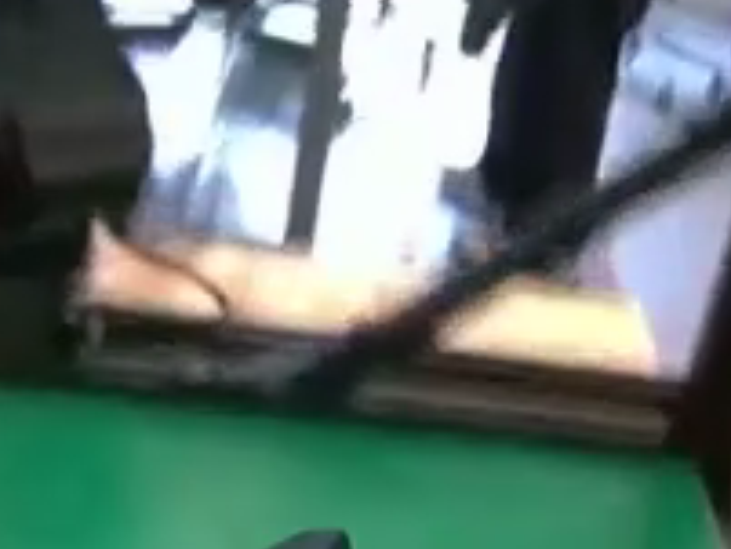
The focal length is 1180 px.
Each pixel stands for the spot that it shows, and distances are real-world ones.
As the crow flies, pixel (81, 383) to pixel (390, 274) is 22 centimeters.
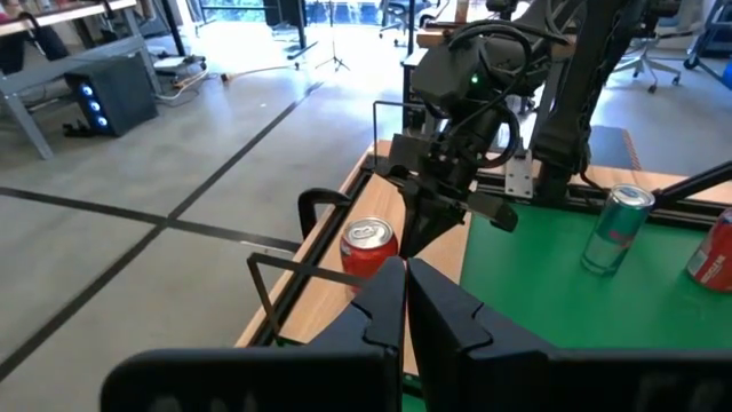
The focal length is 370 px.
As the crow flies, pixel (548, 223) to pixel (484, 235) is 13 centimeters.
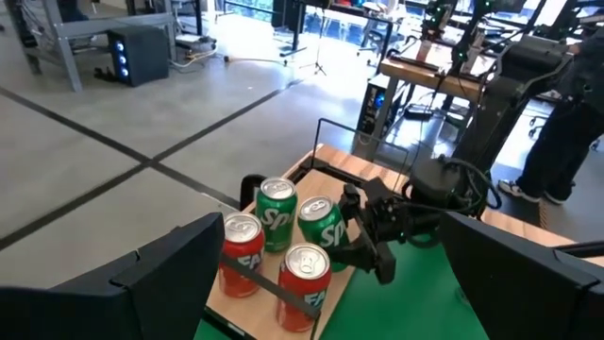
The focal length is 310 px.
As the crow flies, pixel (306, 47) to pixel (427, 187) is 505 centimeters.
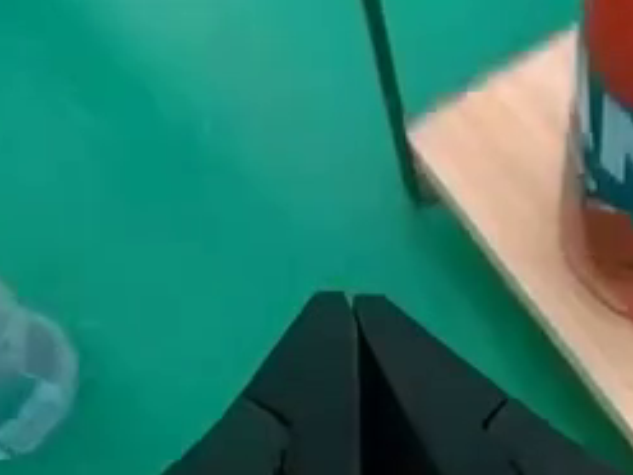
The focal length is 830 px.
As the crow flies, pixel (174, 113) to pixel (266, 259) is 9 centimeters.
